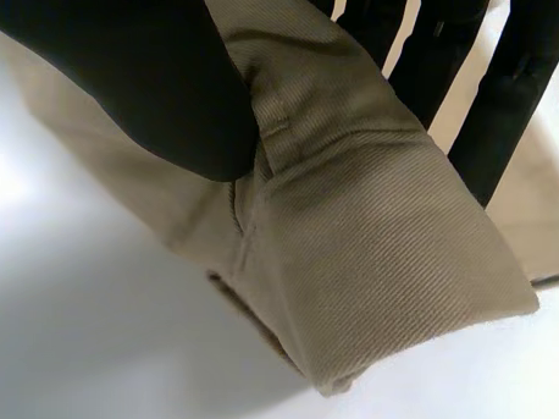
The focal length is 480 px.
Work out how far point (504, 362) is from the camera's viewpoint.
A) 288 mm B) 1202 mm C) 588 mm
A)
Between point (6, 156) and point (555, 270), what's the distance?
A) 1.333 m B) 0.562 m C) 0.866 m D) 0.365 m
D)
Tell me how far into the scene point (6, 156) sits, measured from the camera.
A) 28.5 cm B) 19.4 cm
B)
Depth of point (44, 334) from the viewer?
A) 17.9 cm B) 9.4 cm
A)
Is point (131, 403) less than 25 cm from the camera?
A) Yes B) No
A)
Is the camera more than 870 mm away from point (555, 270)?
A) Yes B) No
B)
